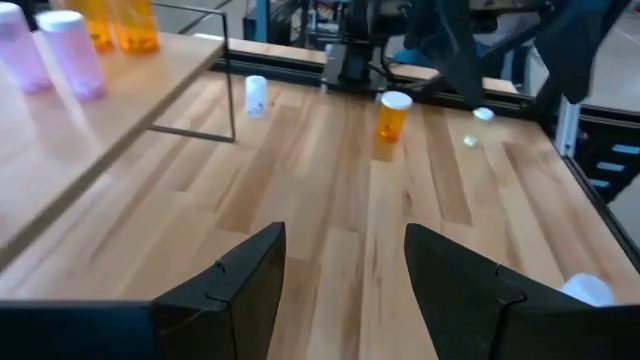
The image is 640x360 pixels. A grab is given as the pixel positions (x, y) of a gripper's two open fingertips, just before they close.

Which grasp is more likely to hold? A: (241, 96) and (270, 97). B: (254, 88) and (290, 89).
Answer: A

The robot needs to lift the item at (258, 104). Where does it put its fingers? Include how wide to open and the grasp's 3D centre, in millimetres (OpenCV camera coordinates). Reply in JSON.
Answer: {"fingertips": [[239, 96], [272, 96]], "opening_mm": 52, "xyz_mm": [-107, -139, 524]}

